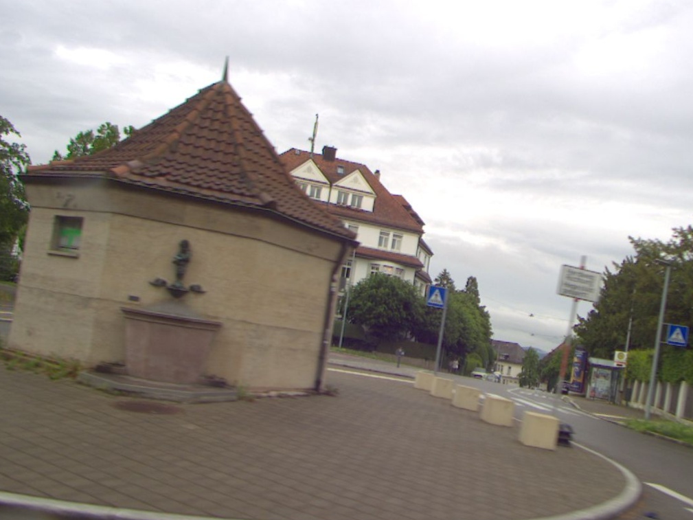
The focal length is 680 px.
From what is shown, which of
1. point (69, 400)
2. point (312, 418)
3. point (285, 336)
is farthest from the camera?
point (285, 336)

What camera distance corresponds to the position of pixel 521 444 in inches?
375

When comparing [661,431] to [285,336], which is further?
[661,431]

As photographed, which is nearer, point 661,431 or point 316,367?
point 316,367

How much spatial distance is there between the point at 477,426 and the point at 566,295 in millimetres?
2541

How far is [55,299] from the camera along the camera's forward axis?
33.1 feet

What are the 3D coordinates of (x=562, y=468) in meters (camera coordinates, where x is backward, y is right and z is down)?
(-7.93, 2.65, 2.45)

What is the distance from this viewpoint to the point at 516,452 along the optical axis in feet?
28.2

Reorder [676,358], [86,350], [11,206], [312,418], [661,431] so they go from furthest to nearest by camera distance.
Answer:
[11,206]
[676,358]
[661,431]
[86,350]
[312,418]

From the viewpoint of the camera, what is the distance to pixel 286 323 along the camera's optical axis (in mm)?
10413

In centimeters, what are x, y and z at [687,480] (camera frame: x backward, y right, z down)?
(-958, 516, 320)

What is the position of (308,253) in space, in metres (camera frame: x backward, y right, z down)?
(-10.70, -0.57, -0.09)

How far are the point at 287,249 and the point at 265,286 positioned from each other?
70 cm

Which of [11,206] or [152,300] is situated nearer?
[152,300]

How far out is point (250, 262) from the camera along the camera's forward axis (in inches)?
387

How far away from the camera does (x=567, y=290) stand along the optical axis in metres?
10.8

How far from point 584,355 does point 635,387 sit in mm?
15913

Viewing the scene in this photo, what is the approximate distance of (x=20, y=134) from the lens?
123 ft

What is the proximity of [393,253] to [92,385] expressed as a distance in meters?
54.7

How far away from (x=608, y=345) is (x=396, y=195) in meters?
26.6

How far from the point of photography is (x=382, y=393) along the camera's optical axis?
45.6ft

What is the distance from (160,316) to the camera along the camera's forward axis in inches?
349

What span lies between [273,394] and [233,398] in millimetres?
1078
